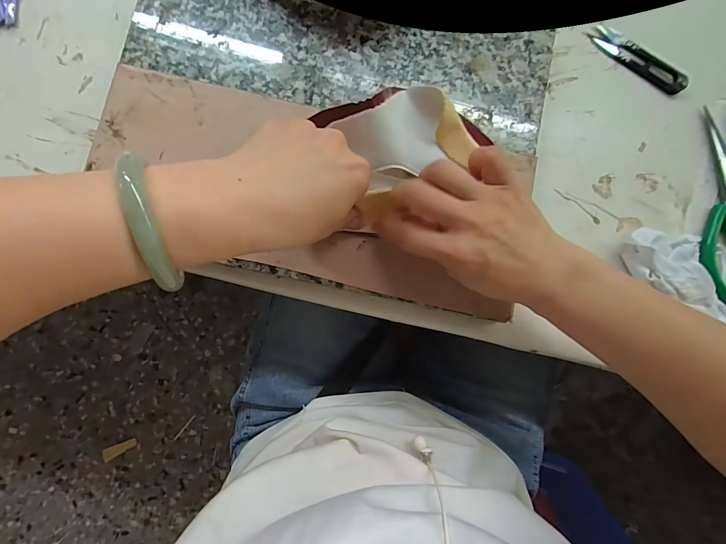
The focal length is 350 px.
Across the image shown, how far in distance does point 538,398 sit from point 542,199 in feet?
0.749

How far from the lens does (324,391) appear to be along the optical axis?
388mm

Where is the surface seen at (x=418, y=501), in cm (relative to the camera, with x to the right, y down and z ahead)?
(4.0, 16.8, 25.6)

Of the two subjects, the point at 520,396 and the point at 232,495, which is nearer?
the point at 232,495

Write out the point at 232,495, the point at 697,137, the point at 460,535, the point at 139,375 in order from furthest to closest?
the point at 139,375
the point at 697,137
the point at 232,495
the point at 460,535

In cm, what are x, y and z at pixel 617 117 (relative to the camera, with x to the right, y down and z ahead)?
(24.7, -15.0, 34.0)

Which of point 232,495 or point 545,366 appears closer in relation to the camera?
point 232,495

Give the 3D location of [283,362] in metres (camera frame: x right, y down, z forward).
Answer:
(-0.092, 0.105, 0.407)

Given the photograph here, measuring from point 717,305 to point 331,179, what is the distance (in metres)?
0.360

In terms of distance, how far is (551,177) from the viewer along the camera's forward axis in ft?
1.101

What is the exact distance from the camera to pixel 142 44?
0.313 meters

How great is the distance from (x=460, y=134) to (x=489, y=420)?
309 millimetres

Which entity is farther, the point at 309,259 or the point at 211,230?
the point at 309,259

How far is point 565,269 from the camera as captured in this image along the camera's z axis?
9.23 inches

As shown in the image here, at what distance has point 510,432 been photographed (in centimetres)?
39.0

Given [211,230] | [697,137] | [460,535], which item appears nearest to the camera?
[211,230]

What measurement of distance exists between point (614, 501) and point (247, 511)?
122.9cm

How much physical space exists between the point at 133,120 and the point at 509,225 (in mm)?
322

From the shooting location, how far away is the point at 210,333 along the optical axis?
1.000 m

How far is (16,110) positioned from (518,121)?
46.6 centimetres

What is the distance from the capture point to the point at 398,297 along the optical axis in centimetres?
29.3

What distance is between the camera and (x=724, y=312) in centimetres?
31.1

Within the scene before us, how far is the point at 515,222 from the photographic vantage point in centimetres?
23.0
